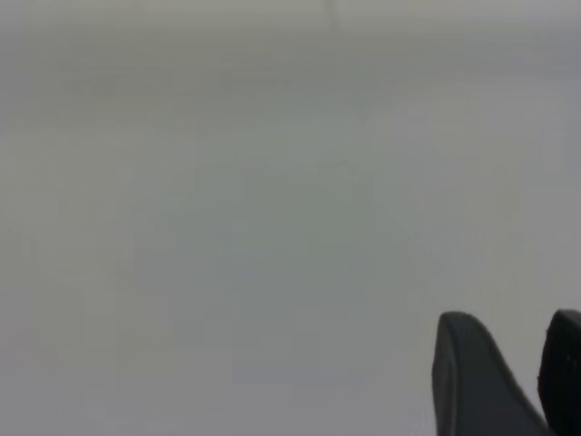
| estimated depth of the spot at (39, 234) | 41.8 cm |
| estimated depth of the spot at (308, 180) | 42.7 cm |
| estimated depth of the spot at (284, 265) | 41.4 cm |
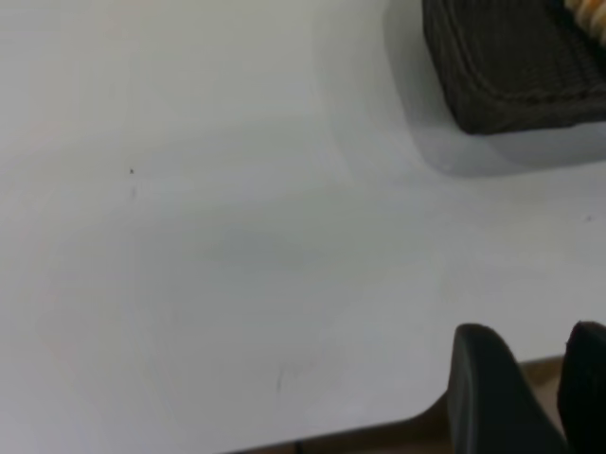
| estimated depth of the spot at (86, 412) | 40.5 cm |
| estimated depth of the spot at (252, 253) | 45.3 cm |
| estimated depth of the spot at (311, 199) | 47.3 cm |
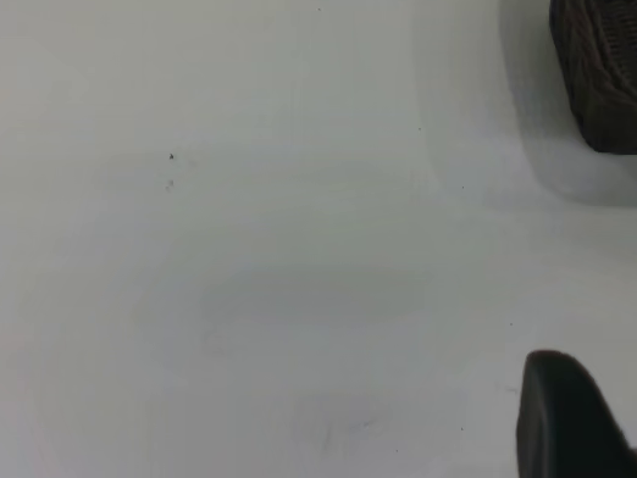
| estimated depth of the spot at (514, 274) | 46.4 cm |
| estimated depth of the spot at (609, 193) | 48.9 cm |
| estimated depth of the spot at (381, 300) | 45.5 cm |
